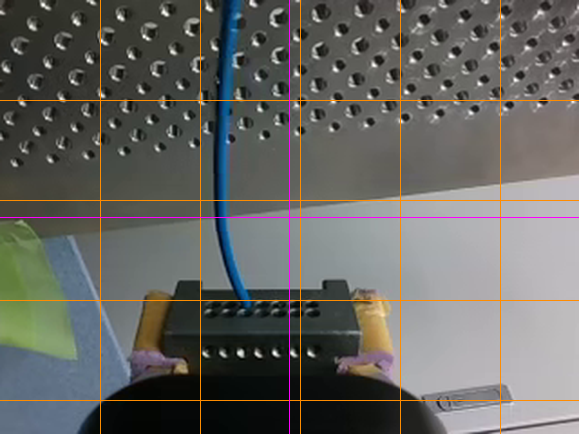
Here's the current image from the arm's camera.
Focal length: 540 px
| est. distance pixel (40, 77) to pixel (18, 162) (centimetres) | 6 |
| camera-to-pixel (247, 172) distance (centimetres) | 33 |
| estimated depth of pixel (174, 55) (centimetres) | 26 |
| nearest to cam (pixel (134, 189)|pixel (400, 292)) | pixel (134, 189) |
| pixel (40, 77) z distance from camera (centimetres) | 26 |
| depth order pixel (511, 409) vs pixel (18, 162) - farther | pixel (511, 409) |
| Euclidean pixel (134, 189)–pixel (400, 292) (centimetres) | 31 |
